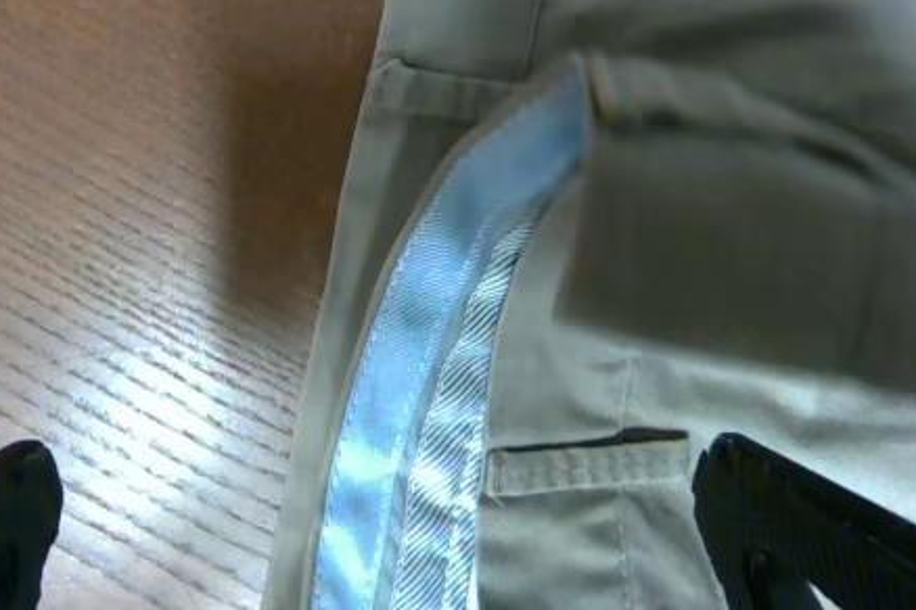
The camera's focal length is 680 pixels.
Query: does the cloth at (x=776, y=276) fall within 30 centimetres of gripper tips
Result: Yes
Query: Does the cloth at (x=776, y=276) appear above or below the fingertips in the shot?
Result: Above
